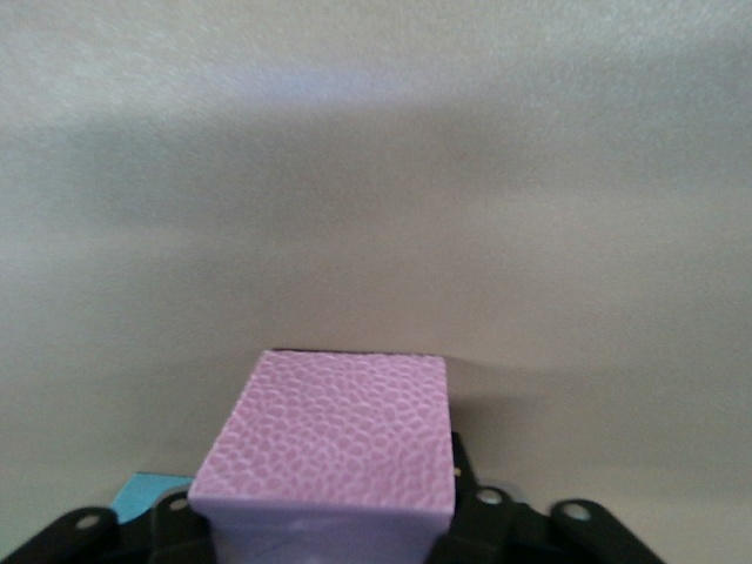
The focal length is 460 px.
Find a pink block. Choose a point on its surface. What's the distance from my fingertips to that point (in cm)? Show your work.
Where the fingertips would meet: pixel (348, 449), depth ≈ 16.4 cm
Pink block: pixel (327, 469), depth ≈ 10.2 cm
Forward = object depth - fingertip depth = 10.2 - 16.4 = -6.2 cm
Right of the fingertips ≈ -0.1 cm
Down from the fingertips ≈ -1.8 cm
Total distance = √(forward² + right² + down²) = √((-6.2)² + (-0.1)² + (-1.8)²) = 6.5 cm
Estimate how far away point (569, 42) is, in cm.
10.8
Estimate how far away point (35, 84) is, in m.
0.125
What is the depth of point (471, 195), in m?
0.125
